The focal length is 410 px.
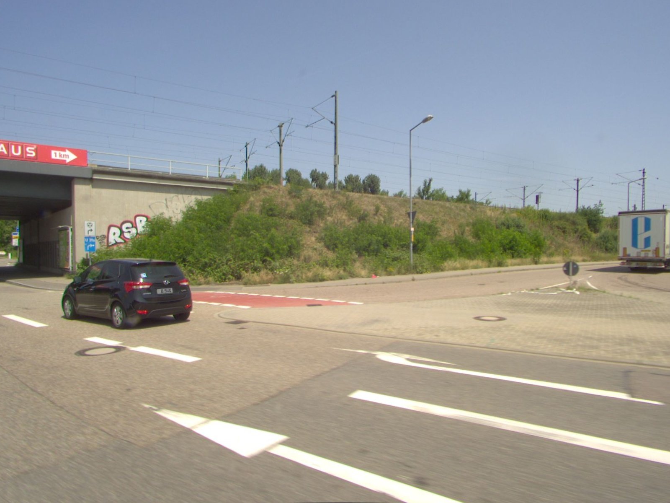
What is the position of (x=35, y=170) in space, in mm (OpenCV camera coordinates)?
(-17761, -4597, 24688)

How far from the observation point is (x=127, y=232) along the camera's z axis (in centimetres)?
2768

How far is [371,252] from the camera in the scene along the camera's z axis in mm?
26737

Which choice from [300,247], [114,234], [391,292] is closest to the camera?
[391,292]

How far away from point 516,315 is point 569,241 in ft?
140

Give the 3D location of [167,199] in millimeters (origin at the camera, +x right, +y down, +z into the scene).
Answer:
(-11737, -3511, 29046)

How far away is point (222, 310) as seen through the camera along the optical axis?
41.0 feet

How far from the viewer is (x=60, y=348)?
7449 mm

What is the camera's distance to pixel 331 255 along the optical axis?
24.8 metres

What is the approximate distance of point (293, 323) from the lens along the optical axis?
10.1 m

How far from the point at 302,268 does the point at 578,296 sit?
1302 cm

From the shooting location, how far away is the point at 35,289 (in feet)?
69.5

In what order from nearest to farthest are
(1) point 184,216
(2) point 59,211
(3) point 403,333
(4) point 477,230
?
(3) point 403,333 → (1) point 184,216 → (2) point 59,211 → (4) point 477,230

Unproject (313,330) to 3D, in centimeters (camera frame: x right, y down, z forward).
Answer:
(-48, 171, 920)

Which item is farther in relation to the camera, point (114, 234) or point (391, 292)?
point (114, 234)

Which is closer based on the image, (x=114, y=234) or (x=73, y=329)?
(x=73, y=329)

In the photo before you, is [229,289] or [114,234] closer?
[229,289]

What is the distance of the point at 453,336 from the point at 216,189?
26.0 metres

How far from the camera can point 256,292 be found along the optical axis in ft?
57.4

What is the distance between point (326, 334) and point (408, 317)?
3.01m

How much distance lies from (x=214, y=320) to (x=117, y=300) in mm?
2316

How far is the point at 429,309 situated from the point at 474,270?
15.8m

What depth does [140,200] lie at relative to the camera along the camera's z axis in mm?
28091
